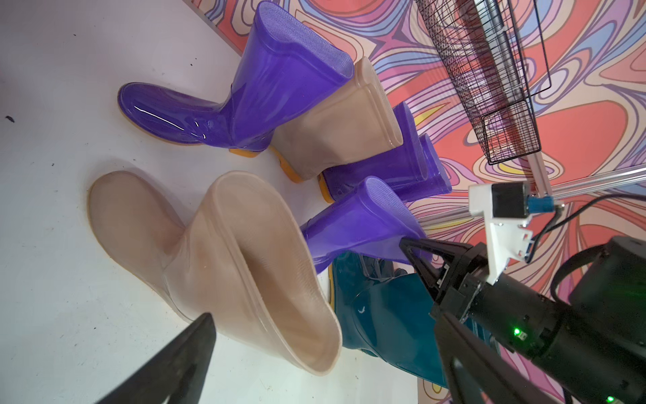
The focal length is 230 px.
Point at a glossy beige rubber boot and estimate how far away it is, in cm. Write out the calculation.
Location: (348, 129)
Opposite edges: (272, 148), (387, 99)
Span in pixels = √((387 - 272)² + (148 - 99)²) = 125 px
True span ≈ 25.8 cm
Depth = focal length · true span / span in pixels = 230 · 25.8 / 125 = 47.5 cm
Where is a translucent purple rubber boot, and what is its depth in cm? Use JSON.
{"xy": [292, 69], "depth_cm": 28.5}
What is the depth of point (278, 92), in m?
0.310
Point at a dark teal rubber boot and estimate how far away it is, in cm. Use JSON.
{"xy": [382, 303], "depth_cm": 44.7}
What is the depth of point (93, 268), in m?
0.285
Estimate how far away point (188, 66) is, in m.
0.447
